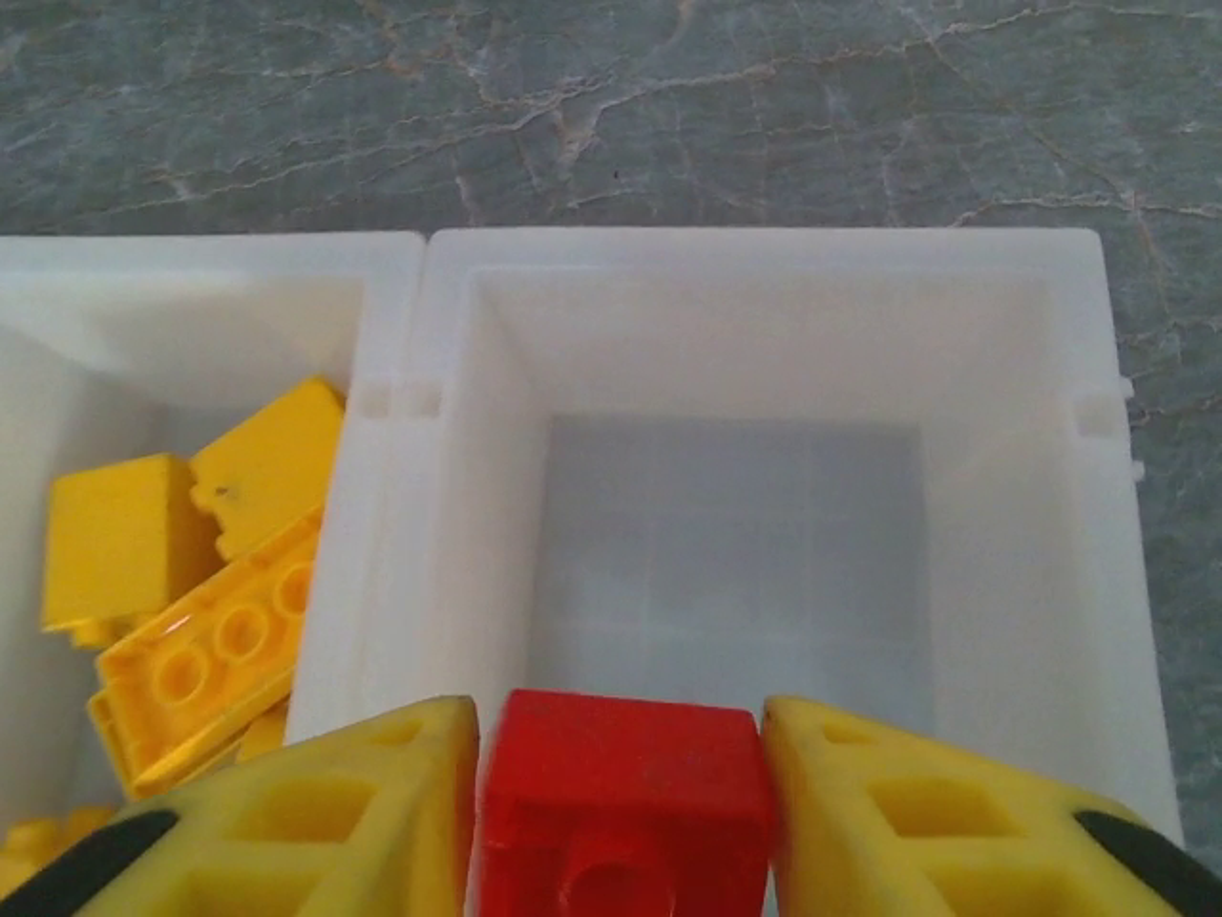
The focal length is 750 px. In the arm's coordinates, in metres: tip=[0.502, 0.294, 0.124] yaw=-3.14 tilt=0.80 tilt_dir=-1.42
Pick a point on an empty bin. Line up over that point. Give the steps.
Empty bin: pixel (764, 258)
Where the gripper would land: (621, 733)
Offset right in the image ≈ 0.023 m
Offset up in the image ≈ 0.078 m
Image right, in the arm's axes = (cos(yaw), sin(yaw)) = (cos(-3.14), sin(-3.14)) = (-1.000, -0.002)
Image up, in the arm's axes = (-sin(yaw), cos(yaw)) = (0.002, -1.000)
Move = offset right · image right + offset up · image up = 0.023 · (-1.000, -0.002) + 0.078 · (0.002, -1.000) = (-0.023, -0.078) m
Target = tip + move = (0.502, 0.294) + (-0.023, -0.078) = (0.479, 0.216) m
Distance to move = √((-0.023)² + (-0.078)²) = 0.081 m
Lined up already (within 0.02 m)? 0.081 ≥ 0.02, so no
